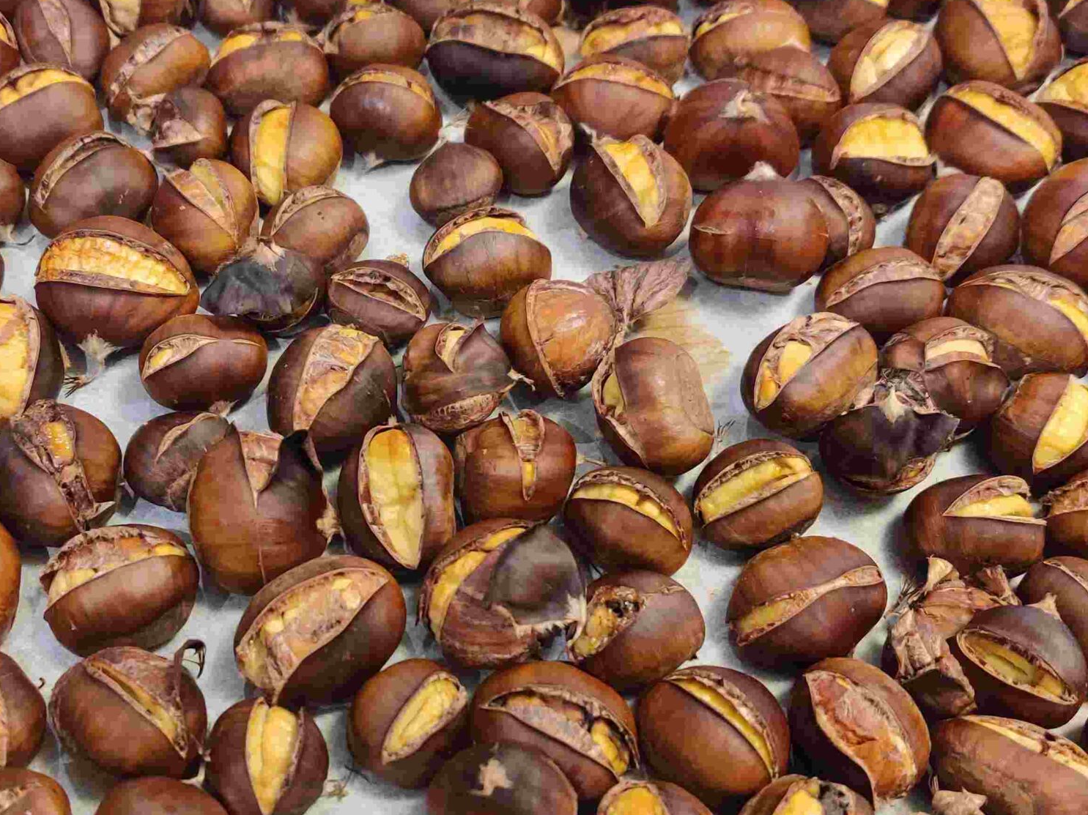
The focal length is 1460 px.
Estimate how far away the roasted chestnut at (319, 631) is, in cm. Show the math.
Endpoints: (236, 629), (405, 629)
True size ≈ 3.4 cm
Apparent size = 405 − 236 = 169 px
Depth = focal length × true size / apparent size = 1460 × 3.4 / 169 = 29.4 cm
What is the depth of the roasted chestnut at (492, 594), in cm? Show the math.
Endpoints: (418, 596), (586, 596)
True size ≈ 3.3 cm
Apparent size = 586 − 418 = 168 px
Depth = focal length × true size / apparent size = 1460 × 3.3 / 168 = 28.7 cm
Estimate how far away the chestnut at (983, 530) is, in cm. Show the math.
Endpoints: (904, 524), (1045, 524)
True size ≈ 2.9 cm
Apparent size = 1045 − 904 = 141 px
Depth = focal length × true size / apparent size = 1460 × 2.9 / 141 = 30.0 cm
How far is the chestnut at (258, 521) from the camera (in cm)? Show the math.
Endpoints: (250, 431), (250, 595)
True size ≈ 3.5 cm
Apparent size = 595 − 431 = 164 px
Depth = focal length × true size / apparent size = 1460 × 3.5 / 164 = 31.2 cm
